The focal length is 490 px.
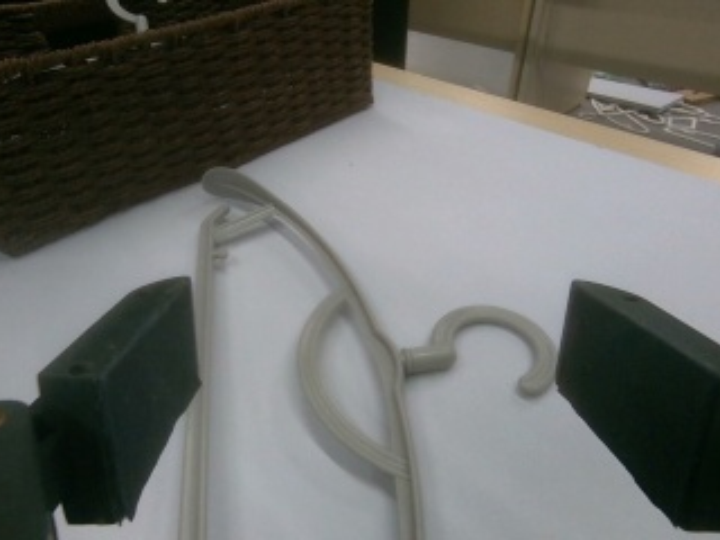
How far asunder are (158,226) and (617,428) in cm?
34.1

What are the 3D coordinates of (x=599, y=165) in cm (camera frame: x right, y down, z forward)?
(20.1, -8.8, 42.3)

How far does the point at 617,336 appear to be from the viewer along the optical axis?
86 mm

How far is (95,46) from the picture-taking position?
311mm

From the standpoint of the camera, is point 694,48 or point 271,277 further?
point 694,48

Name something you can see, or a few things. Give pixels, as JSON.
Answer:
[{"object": "desk hanger", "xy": [352, 338]}]

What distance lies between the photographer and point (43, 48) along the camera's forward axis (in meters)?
0.501

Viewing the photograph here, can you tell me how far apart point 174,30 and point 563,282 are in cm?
31.7

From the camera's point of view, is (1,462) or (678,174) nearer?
(1,462)

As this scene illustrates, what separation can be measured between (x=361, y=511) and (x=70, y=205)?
0.959ft

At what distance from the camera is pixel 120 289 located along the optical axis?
305 millimetres

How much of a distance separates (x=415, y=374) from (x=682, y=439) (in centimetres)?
18.5

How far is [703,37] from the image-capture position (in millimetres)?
1389

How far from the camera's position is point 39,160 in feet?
1.037

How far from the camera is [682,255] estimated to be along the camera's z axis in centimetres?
32.9

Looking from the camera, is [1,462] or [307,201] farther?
[307,201]

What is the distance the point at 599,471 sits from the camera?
0.705 feet

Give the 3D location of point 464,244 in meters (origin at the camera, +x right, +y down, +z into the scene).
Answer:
(0.071, -0.018, 0.341)
